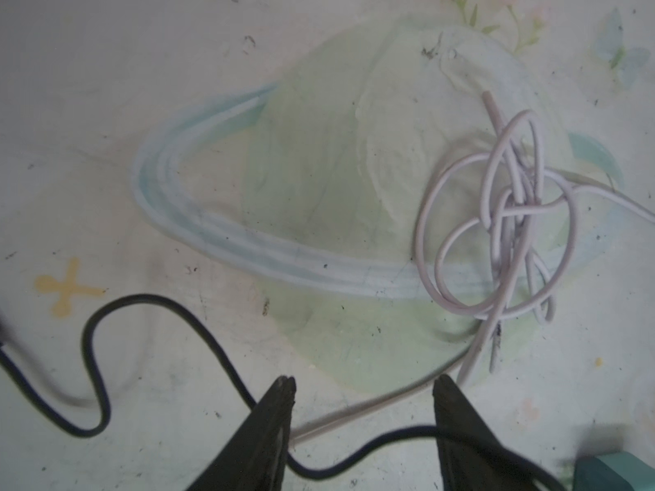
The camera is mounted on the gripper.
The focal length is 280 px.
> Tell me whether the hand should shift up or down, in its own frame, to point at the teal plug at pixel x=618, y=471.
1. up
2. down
2
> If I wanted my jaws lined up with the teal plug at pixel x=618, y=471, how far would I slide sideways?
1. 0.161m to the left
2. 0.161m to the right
2
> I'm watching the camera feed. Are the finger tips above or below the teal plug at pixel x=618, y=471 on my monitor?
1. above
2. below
1
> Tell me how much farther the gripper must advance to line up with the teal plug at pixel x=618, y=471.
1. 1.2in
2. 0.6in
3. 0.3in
1
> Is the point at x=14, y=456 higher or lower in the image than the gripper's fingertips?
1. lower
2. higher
1
